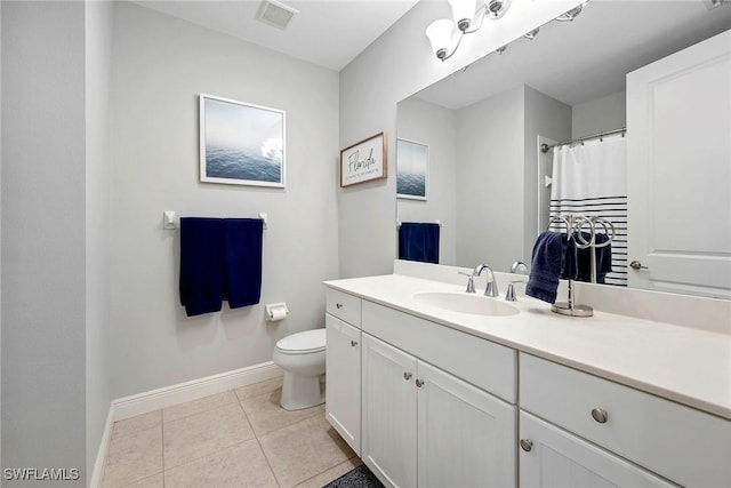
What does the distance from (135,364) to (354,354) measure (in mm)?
1387

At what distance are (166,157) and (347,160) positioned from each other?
1.19 metres

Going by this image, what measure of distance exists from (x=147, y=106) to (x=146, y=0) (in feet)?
1.90

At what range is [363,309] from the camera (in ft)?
4.25

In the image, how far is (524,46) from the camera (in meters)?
1.25

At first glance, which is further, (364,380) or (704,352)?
(364,380)

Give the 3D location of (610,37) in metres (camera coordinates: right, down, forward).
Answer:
(0.84, -0.71, 1.01)

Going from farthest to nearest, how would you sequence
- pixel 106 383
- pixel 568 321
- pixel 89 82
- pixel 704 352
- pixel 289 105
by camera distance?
pixel 289 105 → pixel 106 383 → pixel 89 82 → pixel 568 321 → pixel 704 352

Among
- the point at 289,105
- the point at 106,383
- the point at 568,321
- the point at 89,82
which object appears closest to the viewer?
the point at 568,321

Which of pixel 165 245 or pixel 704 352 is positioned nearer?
pixel 704 352

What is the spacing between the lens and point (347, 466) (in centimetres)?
137

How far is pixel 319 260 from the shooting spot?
2.38 m

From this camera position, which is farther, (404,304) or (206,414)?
(206,414)

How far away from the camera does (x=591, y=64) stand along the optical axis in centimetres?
107

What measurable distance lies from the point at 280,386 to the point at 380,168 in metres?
1.68

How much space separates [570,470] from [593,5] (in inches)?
56.6

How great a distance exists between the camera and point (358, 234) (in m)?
2.23

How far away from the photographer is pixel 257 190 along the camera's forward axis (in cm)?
209

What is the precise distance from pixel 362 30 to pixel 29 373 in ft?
7.62

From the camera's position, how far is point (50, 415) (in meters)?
0.98

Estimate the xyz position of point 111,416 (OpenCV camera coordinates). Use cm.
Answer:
(-141, 95, 163)

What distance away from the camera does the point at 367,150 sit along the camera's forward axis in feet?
6.81

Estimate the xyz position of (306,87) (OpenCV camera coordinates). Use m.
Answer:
(-0.46, -1.22, 2.29)
